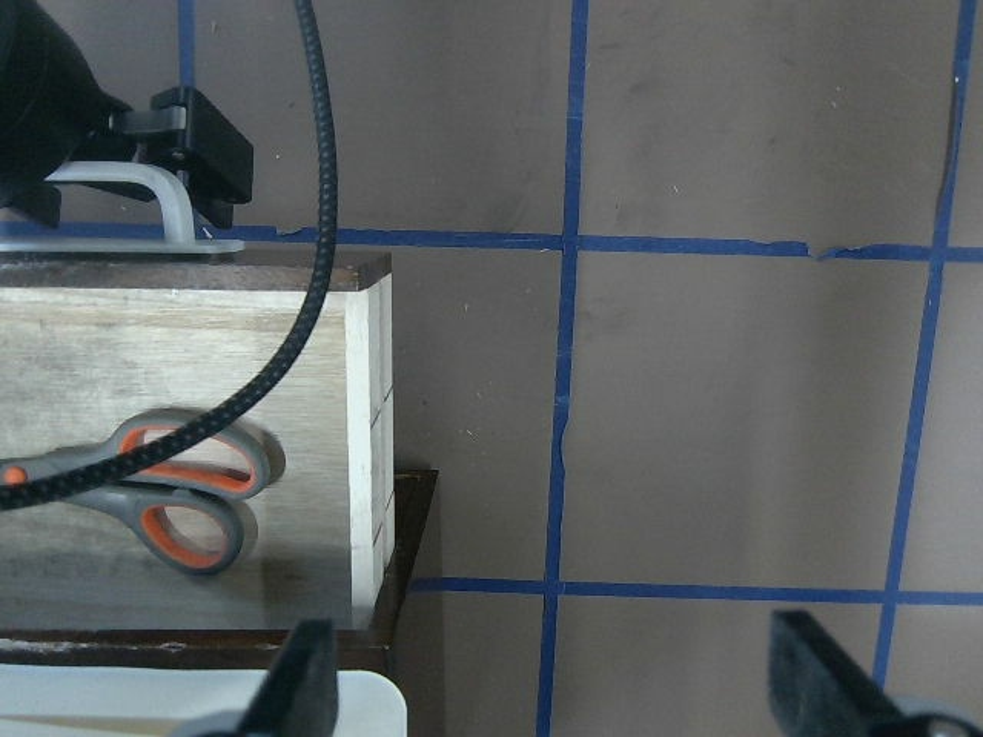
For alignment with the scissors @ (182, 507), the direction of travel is left.
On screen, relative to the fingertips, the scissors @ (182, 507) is higher.
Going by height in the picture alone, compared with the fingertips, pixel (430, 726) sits lower.
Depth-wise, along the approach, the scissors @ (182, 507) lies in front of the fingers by 19.4 centimetres.
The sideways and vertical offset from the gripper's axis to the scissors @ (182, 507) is 17.1 centimetres left and 3.1 centimetres down.
